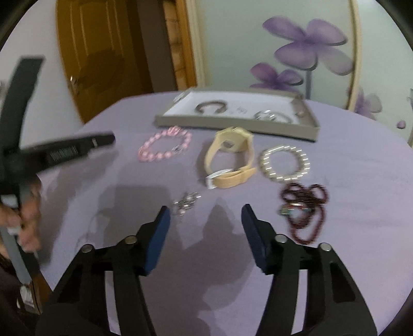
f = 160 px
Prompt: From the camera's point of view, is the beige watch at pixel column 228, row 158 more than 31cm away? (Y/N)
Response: N.

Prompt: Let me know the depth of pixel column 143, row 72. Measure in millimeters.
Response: Somewhere near 1517mm.

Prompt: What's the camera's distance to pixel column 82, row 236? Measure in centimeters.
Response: The depth is 13.6cm.

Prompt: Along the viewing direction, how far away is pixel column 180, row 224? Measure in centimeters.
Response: Roughly 14.6cm from the viewpoint.

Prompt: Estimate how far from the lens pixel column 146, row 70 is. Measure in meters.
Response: Pixel column 146, row 70 sits about 1.545m away.

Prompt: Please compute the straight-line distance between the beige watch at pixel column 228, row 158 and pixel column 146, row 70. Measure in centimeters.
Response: 191.7cm

